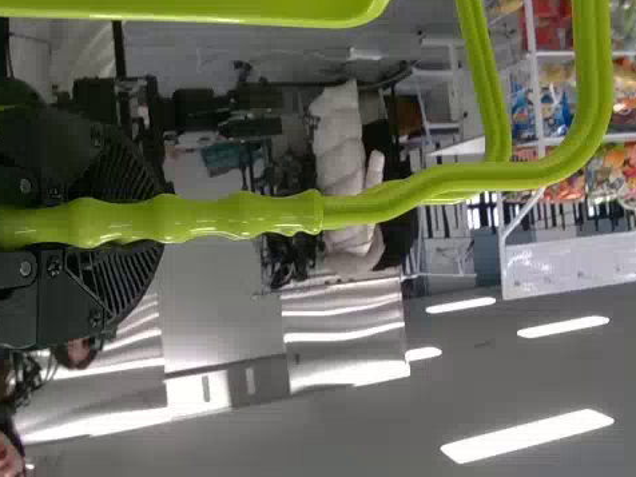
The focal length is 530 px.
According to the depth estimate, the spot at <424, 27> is 10ft from the camera.
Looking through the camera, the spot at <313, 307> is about 14ft away.
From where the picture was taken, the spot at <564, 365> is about 17ft away.
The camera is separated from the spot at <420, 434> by 13ft.
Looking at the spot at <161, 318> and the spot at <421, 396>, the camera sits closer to the spot at <161, 318>.
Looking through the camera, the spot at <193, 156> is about 16ft away.
